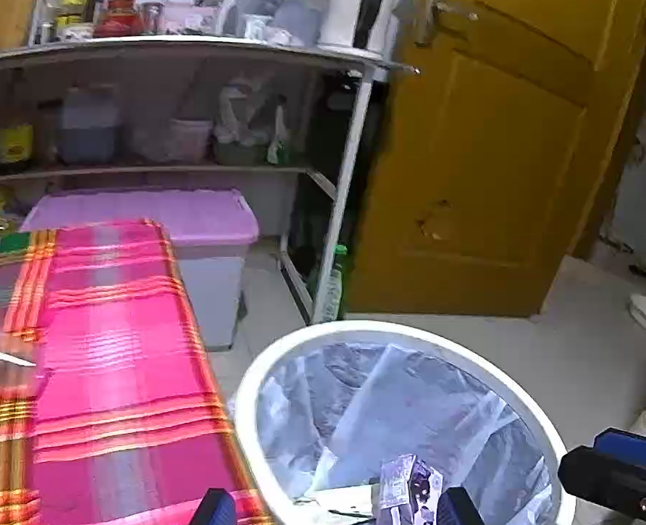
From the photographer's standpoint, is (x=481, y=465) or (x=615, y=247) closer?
(x=481, y=465)

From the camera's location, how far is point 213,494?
101 mm

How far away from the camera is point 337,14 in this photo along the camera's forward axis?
0.844 metres

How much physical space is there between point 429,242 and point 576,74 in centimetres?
74.1

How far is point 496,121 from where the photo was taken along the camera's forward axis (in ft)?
3.836

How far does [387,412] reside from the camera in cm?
38.7

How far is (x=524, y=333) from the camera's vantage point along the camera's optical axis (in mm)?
1471

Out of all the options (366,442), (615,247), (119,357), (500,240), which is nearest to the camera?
(119,357)

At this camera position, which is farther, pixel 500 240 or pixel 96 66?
pixel 500 240

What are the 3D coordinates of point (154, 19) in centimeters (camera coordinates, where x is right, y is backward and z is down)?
(-43.9, -101.1, -68.4)

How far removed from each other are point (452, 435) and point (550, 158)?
1211 mm

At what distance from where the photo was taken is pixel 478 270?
4.584 feet

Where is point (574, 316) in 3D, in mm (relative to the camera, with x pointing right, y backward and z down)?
(1100, -1728, 180)

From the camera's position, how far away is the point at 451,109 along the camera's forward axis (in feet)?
3.675

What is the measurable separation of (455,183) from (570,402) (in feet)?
2.412

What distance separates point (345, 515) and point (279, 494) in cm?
17.0

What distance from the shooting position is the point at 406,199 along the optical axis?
121.2 centimetres

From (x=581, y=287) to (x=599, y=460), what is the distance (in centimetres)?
236.3

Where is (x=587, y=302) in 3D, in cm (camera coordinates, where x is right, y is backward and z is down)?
(130.3, -193.0, 12.8)

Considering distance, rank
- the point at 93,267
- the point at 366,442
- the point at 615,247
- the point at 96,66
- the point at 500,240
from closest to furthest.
1. the point at 93,267
2. the point at 366,442
3. the point at 96,66
4. the point at 500,240
5. the point at 615,247

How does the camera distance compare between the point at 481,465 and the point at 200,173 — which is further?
the point at 200,173

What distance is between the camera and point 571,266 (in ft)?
7.915

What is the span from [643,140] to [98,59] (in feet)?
10.105
